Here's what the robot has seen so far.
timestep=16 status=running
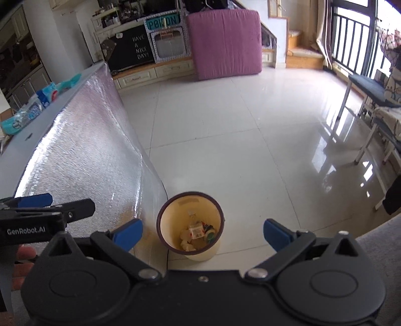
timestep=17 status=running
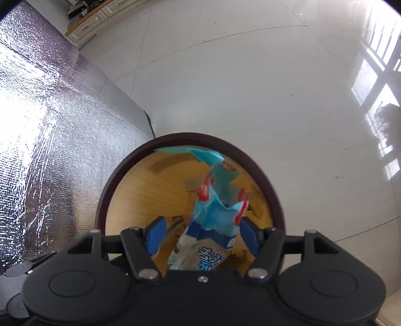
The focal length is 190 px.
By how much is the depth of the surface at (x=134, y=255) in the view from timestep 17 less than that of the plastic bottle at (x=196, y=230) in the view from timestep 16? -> 720 mm.
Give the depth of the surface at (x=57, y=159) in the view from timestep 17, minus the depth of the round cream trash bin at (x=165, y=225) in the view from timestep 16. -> -514 mm.
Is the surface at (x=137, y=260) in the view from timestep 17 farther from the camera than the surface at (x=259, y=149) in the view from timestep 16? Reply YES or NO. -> NO.
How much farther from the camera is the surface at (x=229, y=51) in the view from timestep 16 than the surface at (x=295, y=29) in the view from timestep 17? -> 1058 mm.
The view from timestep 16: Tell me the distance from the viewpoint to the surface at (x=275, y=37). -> Around 1611 mm.
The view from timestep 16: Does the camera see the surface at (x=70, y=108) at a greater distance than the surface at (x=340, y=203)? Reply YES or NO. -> NO.
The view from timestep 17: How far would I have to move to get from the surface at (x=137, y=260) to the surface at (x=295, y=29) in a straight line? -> Around 878 mm.
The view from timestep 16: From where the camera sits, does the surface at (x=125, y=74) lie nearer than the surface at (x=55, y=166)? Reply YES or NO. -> NO.
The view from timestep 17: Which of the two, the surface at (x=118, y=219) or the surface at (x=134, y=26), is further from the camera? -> The surface at (x=134, y=26).
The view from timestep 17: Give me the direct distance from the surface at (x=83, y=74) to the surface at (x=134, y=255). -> Around 393 mm.
